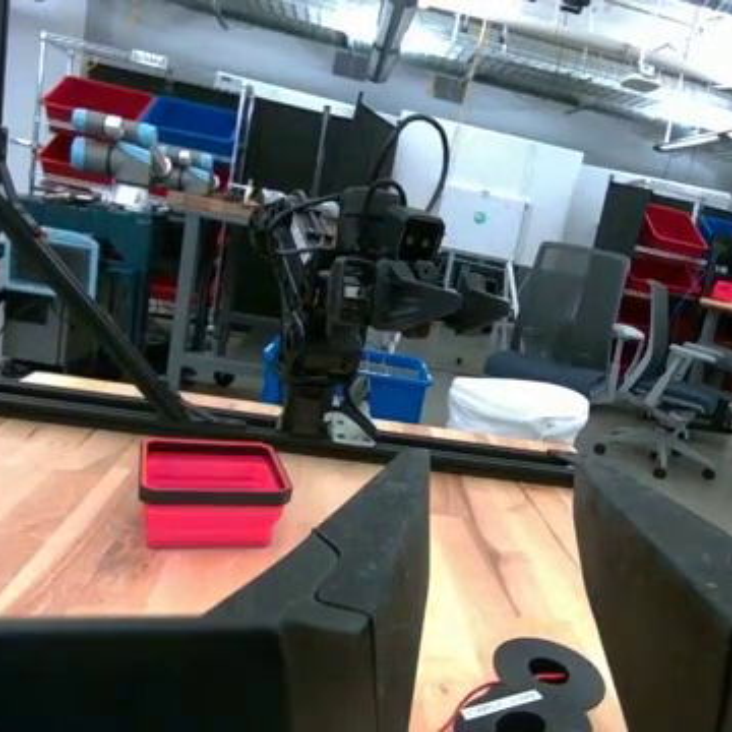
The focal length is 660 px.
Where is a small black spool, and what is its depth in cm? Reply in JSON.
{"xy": [529, 657], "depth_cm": 40.4}
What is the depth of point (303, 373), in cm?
74.7
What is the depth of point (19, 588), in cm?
42.7
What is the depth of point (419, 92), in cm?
495.3
